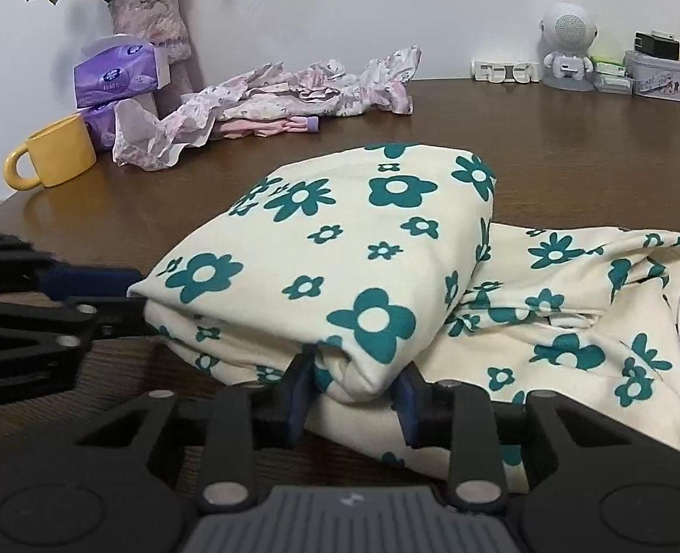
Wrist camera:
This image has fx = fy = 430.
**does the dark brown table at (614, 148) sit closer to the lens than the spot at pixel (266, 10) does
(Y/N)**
Y

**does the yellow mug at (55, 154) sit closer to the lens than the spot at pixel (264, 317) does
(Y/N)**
N

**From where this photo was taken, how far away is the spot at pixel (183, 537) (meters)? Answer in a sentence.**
In this image, the depth of the spot at pixel (183, 537) is roughly 0.048 meters.

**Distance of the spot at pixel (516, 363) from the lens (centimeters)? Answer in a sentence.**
Along the camera's viewing axis, the spot at pixel (516, 363) is 16.0 centimeters out.

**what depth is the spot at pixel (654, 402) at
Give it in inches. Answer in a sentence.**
In camera coordinates, the spot at pixel (654, 402) has a depth of 4.3 inches.

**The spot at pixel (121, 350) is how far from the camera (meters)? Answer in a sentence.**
Looking through the camera, the spot at pixel (121, 350) is about 0.213 meters away.

